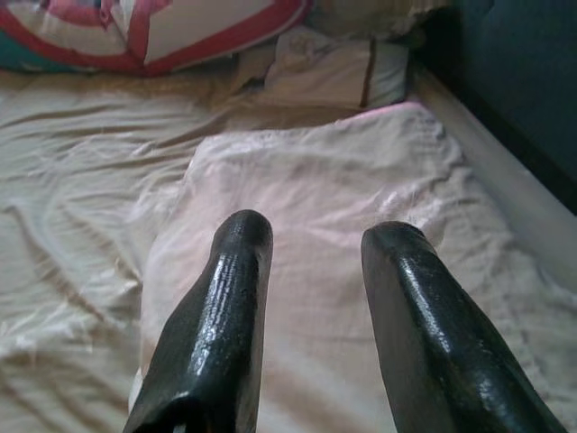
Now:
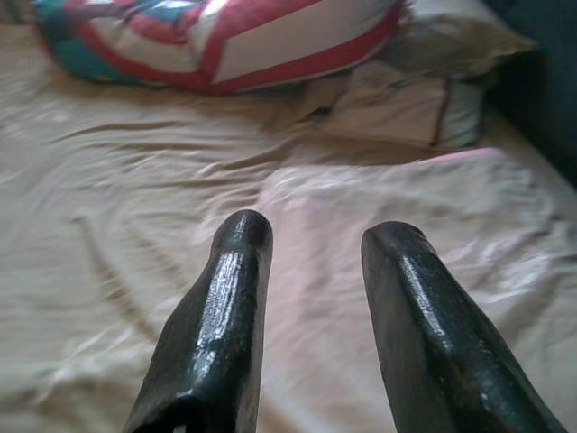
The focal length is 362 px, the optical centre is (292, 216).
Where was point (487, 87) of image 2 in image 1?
[412, 46]
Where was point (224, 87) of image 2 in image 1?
[156, 66]
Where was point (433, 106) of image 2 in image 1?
[360, 68]
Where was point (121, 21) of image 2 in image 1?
[39, 5]
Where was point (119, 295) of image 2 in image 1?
[52, 274]
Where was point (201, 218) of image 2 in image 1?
[137, 196]
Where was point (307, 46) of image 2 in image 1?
[228, 17]
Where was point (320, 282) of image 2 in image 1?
hidden
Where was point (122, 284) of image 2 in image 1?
[54, 264]
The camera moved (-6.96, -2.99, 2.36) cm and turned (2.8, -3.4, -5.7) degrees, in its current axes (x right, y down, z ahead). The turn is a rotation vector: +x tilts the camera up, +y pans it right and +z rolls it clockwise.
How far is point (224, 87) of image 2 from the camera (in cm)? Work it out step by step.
Match in image 1: (156, 66)
Lens distortion: small
Without the rotation = (156, 66) rotated by (-2.8, 3.4, 5.7) degrees = (196, 78)
Shift in x = 196 - 224 = -28 px
Pixels from centre = 196 - 292 = -96 px
Depth = (focal length × move right - pixels from centre × move ahead) / shift = (362 × (-6.96) - (-96) × 2.36) / (-28) = (-2519.52 - (-226.56)) / (-28) = -2292.96 / (-28) = 81.9 cm
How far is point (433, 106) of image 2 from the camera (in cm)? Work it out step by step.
Match in image 1: (360, 68)
Lens distortion: small
Without the rotation = (360, 68) rotated by (-2.8, 3.4, 5.7) degrees = (395, 95)
Shift in x = 395 - 433 = -38 px
Pixels from centre = 395 - 292 = 103 px
Depth = (focal length × move right - pixels from centre × move ahead) / shift = (362 × (-6.96) - 103 × 2.36) / (-38) = (-2519.52 - 243.08) / (-38) = -2762.6 / (-38) = 72.7 cm
